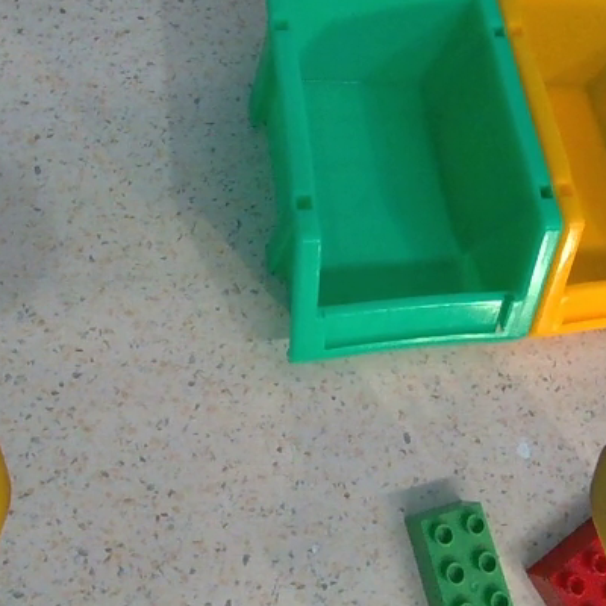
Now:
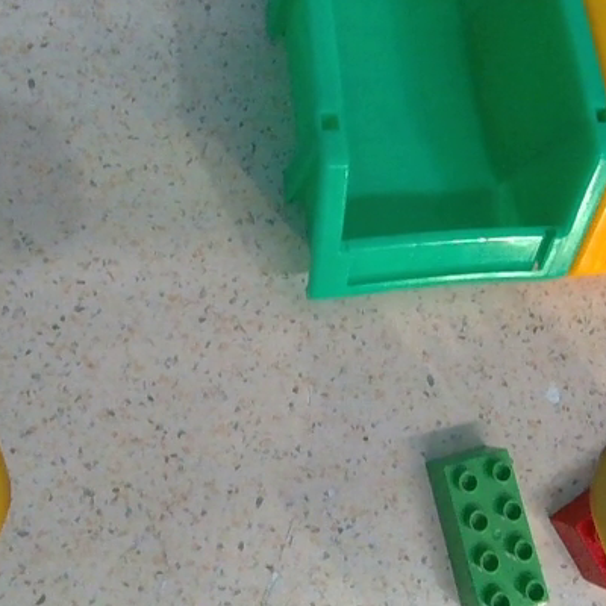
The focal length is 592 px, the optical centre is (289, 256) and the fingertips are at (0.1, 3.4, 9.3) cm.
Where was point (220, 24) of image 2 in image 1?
[208, 115]
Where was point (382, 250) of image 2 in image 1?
[356, 316]
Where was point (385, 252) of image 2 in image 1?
[359, 317]
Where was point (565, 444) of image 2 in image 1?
[538, 498]
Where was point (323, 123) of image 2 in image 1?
[298, 204]
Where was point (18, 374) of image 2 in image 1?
[19, 438]
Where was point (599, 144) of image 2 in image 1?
[544, 218]
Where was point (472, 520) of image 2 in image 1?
[449, 572]
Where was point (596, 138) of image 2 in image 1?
[541, 212]
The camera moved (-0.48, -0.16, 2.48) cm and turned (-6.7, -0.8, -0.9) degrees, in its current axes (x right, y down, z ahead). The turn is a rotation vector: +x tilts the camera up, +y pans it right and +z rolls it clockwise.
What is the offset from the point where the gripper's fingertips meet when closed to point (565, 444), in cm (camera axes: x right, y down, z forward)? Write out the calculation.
Same point in image 1: (538, 498)
Lens distortion: small
With the camera's turn undone = (538, 498) rotated by (6.7, 0.8, 0.9) degrees = (534, 425)
Parallax in x = 534 - 565 = -31 px
Pixels from centre = 534 - 289 = 245 px
Depth = (focal length × move right - pixels from centre × move ahead) / parallax = (592 × (-0.48) - 245 × 2.48) / (-31) = (-284.16 - 607.6) / (-31) = -891.76 / (-31) = 28.8 cm
Right of the camera ≈ 13.6 cm
Down from the camera ≈ 9.2 cm
Offset = (right, down, depth) - fingertips = (13.6, 9.2, 28.8) - (0.1, 3.4, 9.3) = (13.5, 5.8, 19.5) cm
Between the fingers? no
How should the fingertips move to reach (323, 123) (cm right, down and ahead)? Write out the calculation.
Same point in image 1: (298, 204)
Lens distortion: small
With the camera's turn undone = (298, 204) rotated by (6.7, 0.8, 0.9) degrees = (308, 133)
Parallax in x = 308 - 323 = -15 px
Pixels from centre = 308 - 289 = 19 px
Depth = (focal length × move right - pixels from centre × move ahead) / parallax = (592 × (-0.48) - 19 × 2.48) / (-15) = (-284.16 - 47.12) / (-15) = -331.28 / (-15) = 22.1 cm
Right of the camera = (x - centre x) × depth / focal length = (323 - 289) × 22.1 / 592 = 1.3 cm
Down from the camera = (y - centre y) × depth / focal length = (123 - 256) × 22.1 / 592 = -5.0 cm
Offset = (right, down, depth) - fingertips = (1.3, -5.0, 22.1) - (0.1, 3.4, 9.3) = (1.2, -8.4, 12.8) cm
Between the fingers? no
